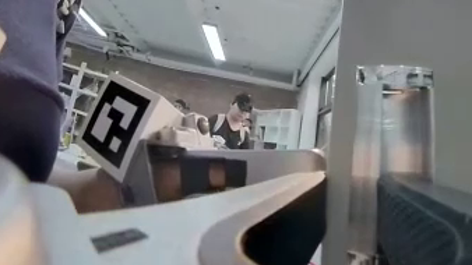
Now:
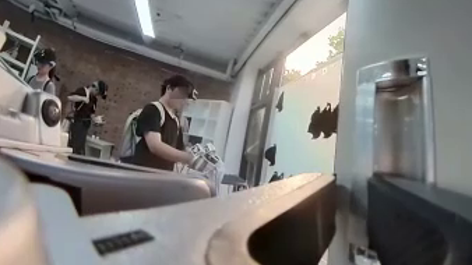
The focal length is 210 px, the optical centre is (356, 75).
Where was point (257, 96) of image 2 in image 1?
[323, 102]
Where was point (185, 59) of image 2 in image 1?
[253, 75]
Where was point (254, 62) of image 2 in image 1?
[317, 70]
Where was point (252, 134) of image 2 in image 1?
[321, 137]
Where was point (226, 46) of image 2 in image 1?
[290, 60]
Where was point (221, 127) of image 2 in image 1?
[293, 133]
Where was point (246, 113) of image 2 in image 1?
[314, 118]
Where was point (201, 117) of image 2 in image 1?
[274, 125]
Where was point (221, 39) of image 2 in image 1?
[284, 54]
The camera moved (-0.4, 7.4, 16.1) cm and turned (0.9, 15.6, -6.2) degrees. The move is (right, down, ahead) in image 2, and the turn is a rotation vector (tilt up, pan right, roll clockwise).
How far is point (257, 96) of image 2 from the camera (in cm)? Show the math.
Match in image 1: (323, 102)
Lens distortion: small
Corrected for the turn = (323, 102) rotated by (-0.9, -15.6, 6.2) degrees = (257, 101)
Disparity in y = 101 - 96 = 5 px, too small to triangulate
Depth by eye ≈ 318.1 cm
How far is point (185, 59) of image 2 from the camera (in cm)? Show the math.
Match in image 1: (253, 75)
Lens distortion: too large to triangulate
Depth by eye ≈ 324.0 cm
